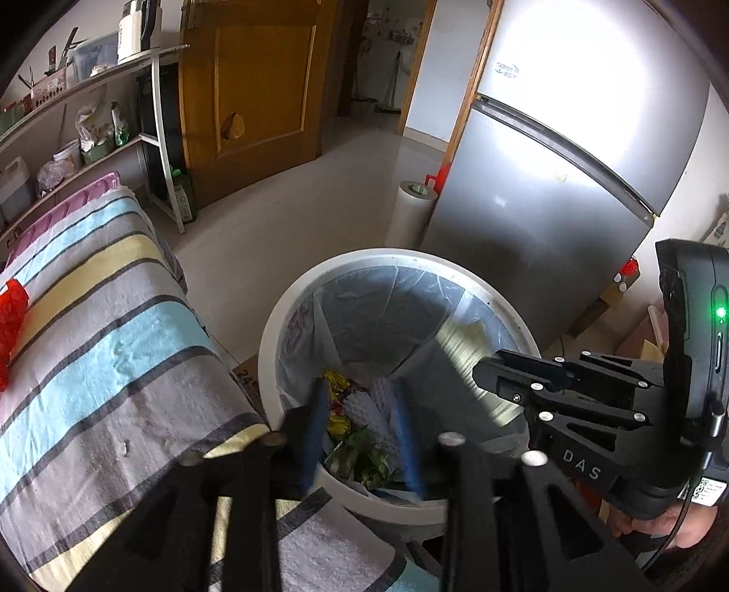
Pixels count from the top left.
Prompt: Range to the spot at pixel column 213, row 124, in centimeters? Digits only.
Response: 80.7

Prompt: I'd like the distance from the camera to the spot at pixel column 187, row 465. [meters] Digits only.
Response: 0.061

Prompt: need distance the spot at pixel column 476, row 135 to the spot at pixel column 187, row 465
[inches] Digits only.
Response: 26.5

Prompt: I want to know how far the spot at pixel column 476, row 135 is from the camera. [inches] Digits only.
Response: 19.0

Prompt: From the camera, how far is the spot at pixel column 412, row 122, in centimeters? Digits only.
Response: 199.0

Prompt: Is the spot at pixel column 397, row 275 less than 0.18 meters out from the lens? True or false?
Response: False.

